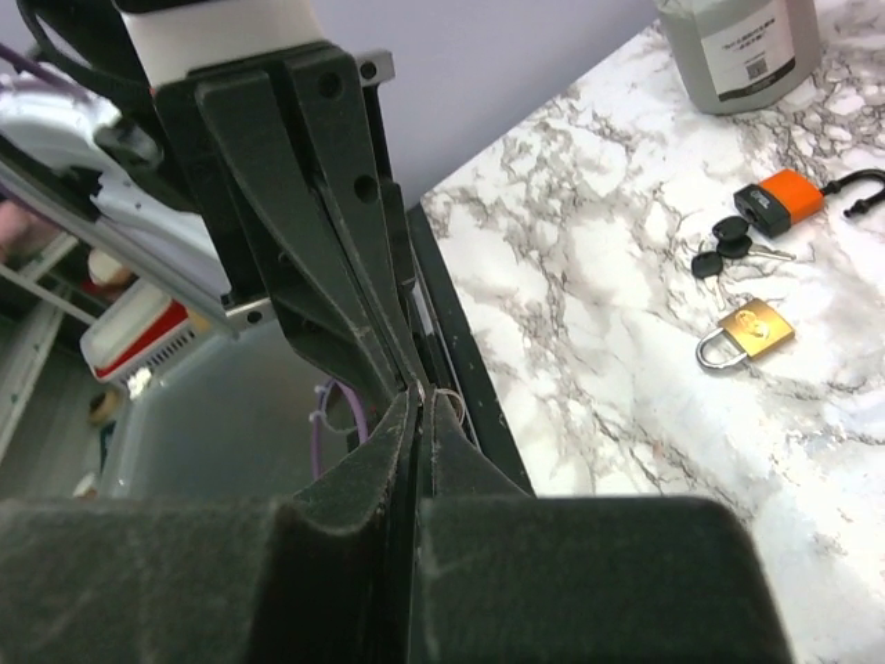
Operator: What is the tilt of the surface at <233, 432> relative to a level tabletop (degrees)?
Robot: About 1°
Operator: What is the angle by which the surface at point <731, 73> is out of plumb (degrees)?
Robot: About 3°
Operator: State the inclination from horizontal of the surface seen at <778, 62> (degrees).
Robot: About 88°
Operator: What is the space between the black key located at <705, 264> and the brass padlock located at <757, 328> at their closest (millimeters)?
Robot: About 45 mm
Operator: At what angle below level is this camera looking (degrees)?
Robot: About 40°
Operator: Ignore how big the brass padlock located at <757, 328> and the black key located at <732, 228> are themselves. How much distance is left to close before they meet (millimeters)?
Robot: About 58 mm
